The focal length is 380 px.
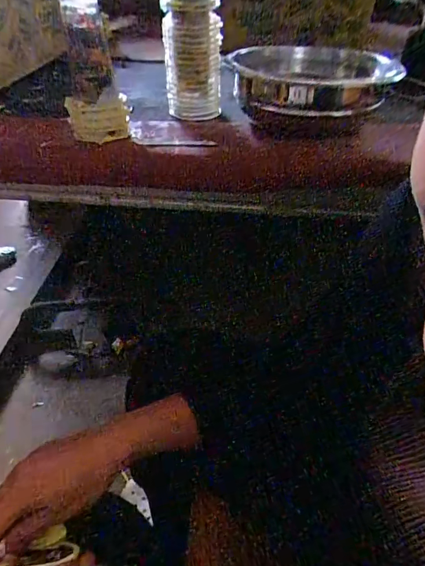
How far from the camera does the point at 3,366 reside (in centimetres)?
100.9

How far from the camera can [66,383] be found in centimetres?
99.5

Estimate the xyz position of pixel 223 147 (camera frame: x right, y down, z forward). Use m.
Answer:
(0.013, -0.168, 0.472)

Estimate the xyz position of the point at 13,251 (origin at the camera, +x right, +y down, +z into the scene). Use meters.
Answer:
(-0.719, -0.114, 1.371)

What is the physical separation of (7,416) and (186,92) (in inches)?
34.16

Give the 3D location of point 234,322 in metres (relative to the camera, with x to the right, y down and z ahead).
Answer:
(0.036, 0.065, 0.637)

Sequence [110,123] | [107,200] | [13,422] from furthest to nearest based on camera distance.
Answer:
[13,422] → [107,200] → [110,123]

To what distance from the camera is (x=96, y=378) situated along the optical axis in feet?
3.315

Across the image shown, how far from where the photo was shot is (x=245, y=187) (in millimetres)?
512

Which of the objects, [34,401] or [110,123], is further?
[34,401]

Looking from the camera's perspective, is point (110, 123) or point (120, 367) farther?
point (120, 367)

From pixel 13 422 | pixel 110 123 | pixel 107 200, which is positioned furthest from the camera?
pixel 13 422

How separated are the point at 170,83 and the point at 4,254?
42.63 inches

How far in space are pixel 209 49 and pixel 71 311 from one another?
79.4cm

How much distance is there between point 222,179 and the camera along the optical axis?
1.634 feet

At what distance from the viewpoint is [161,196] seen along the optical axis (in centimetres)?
52.2

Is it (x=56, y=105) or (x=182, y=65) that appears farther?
(x=56, y=105)

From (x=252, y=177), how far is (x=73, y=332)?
2.592 ft

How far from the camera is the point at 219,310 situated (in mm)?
641

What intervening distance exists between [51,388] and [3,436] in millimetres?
150

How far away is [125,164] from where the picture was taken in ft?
1.579

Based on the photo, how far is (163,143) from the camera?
18.75 inches

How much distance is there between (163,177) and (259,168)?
0.125 meters
